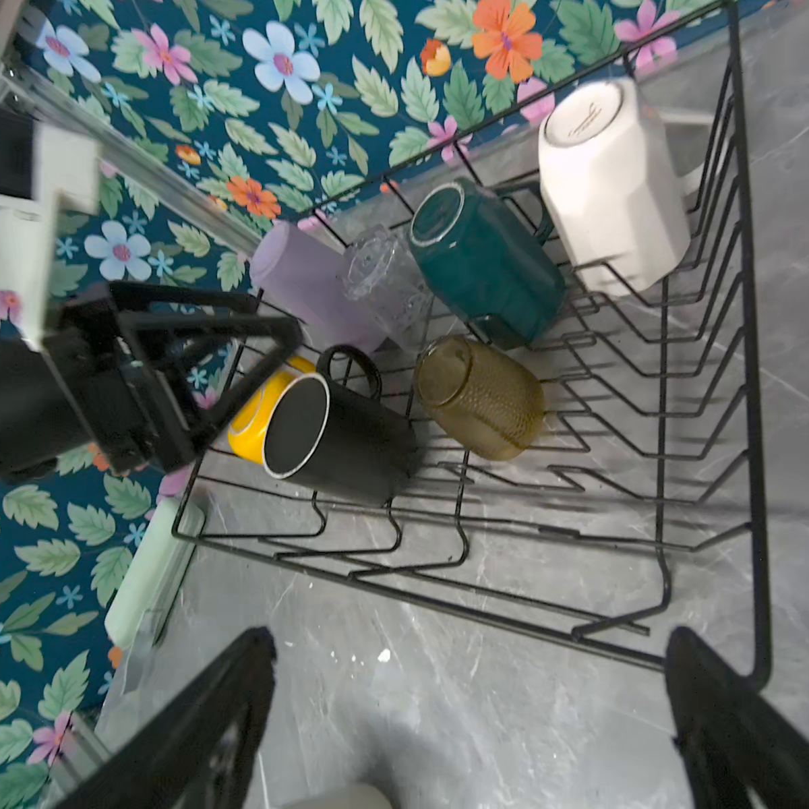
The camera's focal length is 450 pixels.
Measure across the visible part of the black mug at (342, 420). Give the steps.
True size ≈ 11.7 cm
Edge pixels: (277, 402), (416, 441)
Size in the image = √((416 - 277)² + (441 - 402)²) = 144 px
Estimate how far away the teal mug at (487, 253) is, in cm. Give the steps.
True size ≈ 12.1 cm
Edge pixels: (461, 178), (519, 346)
Size in the image = √((519 - 461)² + (346 - 178)²) = 178 px
Distance = focal length × true size / size in the image = 450 × 12.1 / 178 = 30.6 cm
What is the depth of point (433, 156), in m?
0.615
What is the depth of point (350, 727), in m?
0.363
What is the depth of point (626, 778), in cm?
25.0
